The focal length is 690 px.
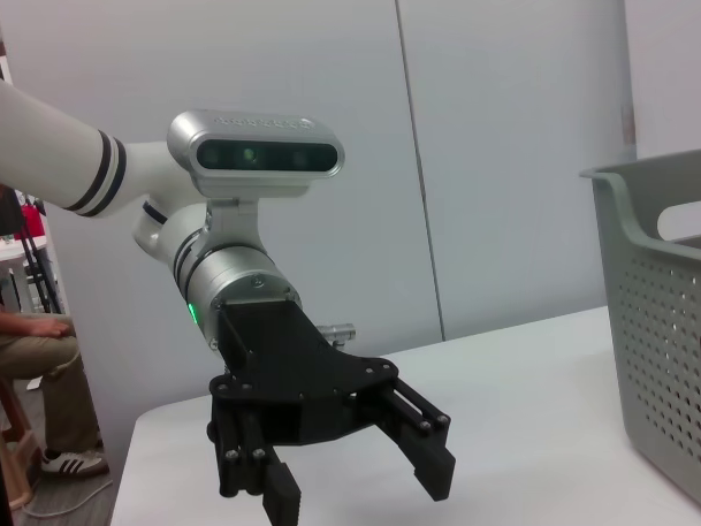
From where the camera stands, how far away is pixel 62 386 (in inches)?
99.27

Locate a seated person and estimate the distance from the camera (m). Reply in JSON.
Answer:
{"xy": [31, 343], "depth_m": 2.250}

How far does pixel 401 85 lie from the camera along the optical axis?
0.809 m

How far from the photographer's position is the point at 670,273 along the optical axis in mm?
389

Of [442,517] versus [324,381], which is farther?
[442,517]

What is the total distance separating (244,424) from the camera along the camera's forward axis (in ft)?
1.100

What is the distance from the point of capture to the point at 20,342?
2.253 meters

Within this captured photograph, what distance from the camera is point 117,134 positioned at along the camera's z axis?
0.767 metres

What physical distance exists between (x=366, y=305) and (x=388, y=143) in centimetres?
19.6

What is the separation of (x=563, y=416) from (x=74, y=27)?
0.619m

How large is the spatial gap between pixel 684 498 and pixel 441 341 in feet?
1.478

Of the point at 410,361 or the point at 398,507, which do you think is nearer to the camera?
the point at 398,507

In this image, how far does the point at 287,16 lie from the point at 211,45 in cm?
8.9

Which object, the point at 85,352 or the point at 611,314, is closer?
the point at 611,314

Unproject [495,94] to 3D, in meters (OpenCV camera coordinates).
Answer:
(0.172, -0.199, 0.828)

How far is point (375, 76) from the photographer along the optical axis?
803mm

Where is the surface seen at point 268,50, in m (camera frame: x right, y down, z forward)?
(-0.090, -0.236, 0.778)

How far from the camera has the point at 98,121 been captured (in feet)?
2.500
